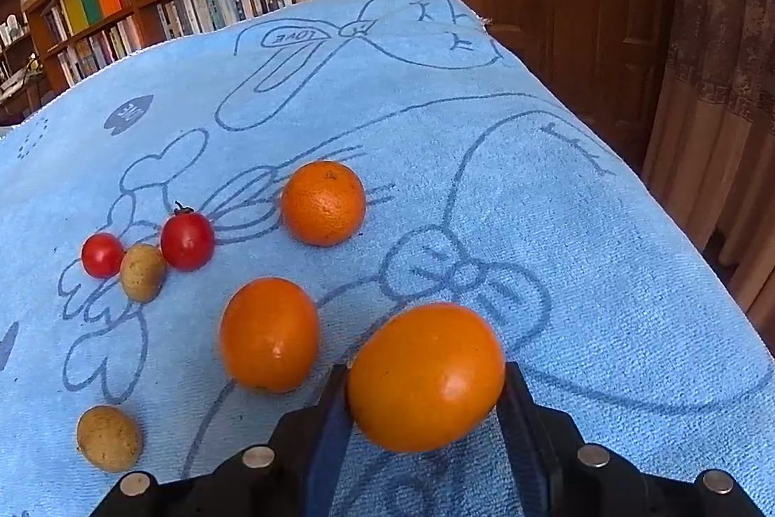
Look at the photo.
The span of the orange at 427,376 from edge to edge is 4 cm.
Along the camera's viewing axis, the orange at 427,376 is 10 cm out.
